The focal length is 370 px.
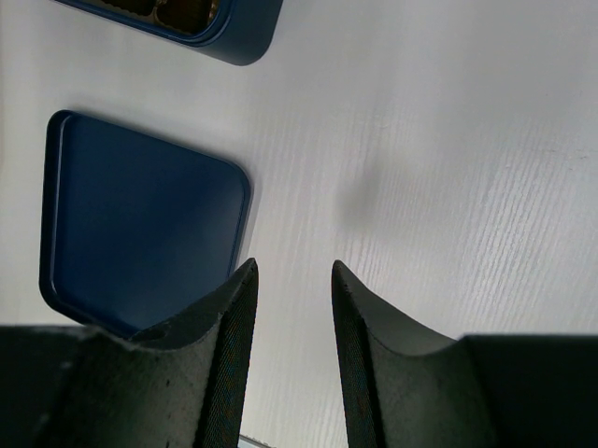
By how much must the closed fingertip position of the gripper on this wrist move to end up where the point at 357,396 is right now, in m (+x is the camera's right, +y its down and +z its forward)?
(0.016, 0.021, -0.067)

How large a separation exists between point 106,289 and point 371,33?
0.297 meters

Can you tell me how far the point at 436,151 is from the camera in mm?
217

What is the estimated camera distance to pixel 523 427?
0.030m

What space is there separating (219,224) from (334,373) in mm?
140

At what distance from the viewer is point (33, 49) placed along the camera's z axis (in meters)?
0.296

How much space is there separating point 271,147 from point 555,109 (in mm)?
166

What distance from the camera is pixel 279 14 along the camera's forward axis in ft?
0.751

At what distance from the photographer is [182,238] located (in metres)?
0.286

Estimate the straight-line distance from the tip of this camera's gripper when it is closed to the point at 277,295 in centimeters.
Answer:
12.8

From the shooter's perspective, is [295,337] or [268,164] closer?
[268,164]

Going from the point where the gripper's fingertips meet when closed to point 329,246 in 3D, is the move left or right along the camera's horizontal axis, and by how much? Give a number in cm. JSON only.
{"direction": "right", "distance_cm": 2.3}

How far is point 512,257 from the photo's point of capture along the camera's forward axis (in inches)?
8.46

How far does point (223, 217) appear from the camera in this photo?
0.887ft

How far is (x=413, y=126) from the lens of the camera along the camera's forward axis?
218mm

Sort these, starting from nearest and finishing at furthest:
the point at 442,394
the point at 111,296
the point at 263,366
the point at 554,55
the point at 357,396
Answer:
the point at 442,394 → the point at 357,396 → the point at 554,55 → the point at 263,366 → the point at 111,296

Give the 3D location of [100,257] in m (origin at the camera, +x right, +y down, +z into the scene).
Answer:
(-0.176, 0.030, 0.319)

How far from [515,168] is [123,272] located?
304 mm

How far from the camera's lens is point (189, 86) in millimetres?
259

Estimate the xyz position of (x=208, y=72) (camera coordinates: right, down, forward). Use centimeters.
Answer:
(-6.3, -10.5, 25.2)

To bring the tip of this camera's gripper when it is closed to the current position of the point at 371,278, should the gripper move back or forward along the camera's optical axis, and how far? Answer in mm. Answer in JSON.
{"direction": "forward", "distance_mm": 96}

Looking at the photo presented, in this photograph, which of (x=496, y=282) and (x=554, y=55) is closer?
(x=554, y=55)

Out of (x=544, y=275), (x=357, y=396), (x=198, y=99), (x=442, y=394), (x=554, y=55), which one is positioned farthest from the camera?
(x=198, y=99)

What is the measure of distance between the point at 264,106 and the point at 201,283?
5.68 inches

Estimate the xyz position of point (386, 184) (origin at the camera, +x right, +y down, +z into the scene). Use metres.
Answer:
(0.054, -0.025, 0.230)

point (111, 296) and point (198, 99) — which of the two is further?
point (111, 296)

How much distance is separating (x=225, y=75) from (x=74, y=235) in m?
0.202
